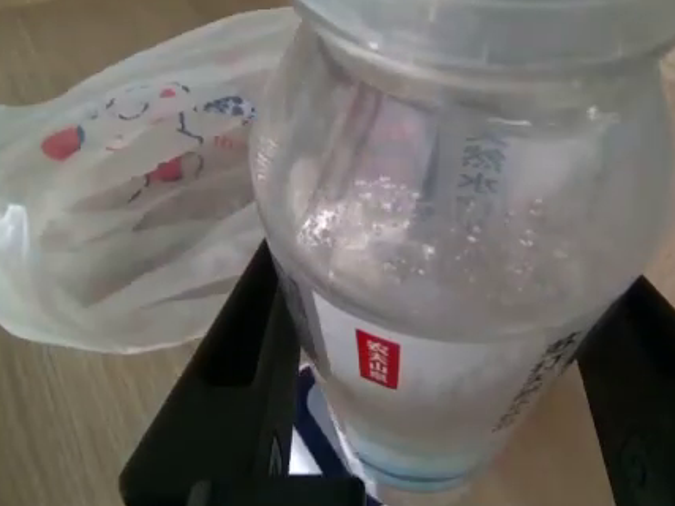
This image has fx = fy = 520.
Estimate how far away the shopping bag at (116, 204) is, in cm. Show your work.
Real size ~ 18.6 cm
Opposite edges: (77, 84), (162, 346)
Apparent size = sqrt((162 - 77)**2 + (346 - 84)**2) = 275 px
Distance from the camera = focal length * real size / apparent size = 520 * 18.6 / 275 = 35.2 cm
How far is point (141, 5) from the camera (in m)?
0.63
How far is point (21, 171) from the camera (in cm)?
31.1
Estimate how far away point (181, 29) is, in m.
0.60
